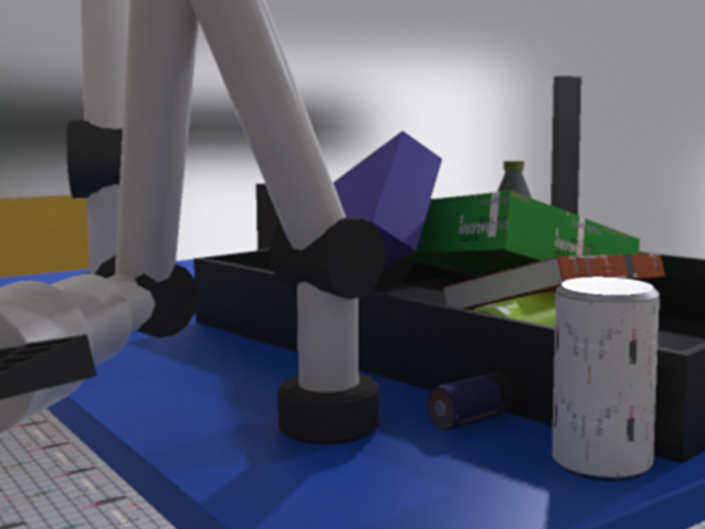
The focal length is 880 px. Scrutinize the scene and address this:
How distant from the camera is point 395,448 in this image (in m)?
0.628

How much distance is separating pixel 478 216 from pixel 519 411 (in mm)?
253

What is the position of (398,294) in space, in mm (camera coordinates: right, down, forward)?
(61, 39, 1164)

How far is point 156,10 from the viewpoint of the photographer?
55.7cm

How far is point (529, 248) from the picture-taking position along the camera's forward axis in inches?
34.38

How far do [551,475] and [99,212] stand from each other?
0.705m

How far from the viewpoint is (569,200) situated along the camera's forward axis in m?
2.759

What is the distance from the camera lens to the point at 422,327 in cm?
75.7

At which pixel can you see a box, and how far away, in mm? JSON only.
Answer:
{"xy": [508, 234], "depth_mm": 852}

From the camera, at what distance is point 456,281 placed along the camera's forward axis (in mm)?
1248

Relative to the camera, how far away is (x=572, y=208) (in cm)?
277.0

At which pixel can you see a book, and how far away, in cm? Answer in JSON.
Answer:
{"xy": [551, 277], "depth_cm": 78.4}

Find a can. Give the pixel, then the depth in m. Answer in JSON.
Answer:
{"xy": [605, 378], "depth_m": 0.548}

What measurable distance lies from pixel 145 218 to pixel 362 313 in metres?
0.245

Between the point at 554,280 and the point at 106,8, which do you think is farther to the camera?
the point at 106,8

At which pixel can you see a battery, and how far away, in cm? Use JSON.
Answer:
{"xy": [470, 401], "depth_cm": 65.5}

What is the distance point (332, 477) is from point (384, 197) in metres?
0.352

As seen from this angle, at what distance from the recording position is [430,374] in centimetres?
75.6

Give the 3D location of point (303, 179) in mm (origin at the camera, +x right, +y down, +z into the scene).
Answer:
(-33, -57, 601)
